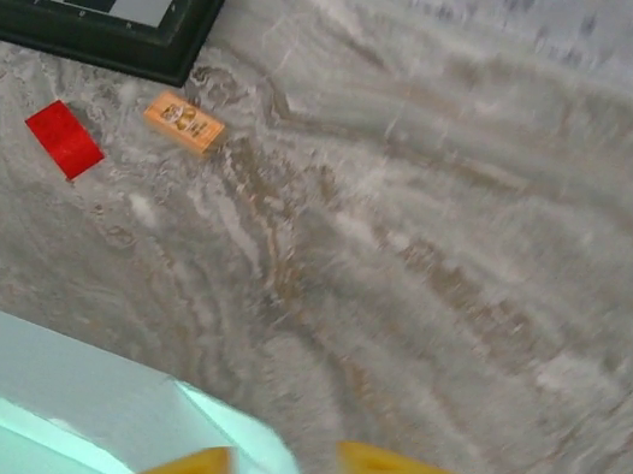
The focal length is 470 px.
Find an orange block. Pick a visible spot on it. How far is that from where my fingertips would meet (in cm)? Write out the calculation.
Where the fingertips would meet: pixel (284, 467), depth ≈ 9.3 cm
Orange block: pixel (185, 123), depth ≈ 35.4 cm
Ahead = object depth − fingertip depth = 35.4 − 9.3 = 26.1 cm
Right of the fingertips ≈ -7.2 cm
Down from the fingertips ≈ -16.1 cm
Total distance = √(ahead² + right² + down²) = √(26.1² + (-7.2)² + (-16.1)²) = 31.5 cm
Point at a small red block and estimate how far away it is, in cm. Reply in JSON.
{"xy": [63, 140], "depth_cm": 34.7}
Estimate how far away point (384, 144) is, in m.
0.361
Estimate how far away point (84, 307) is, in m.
0.326
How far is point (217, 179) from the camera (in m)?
0.355
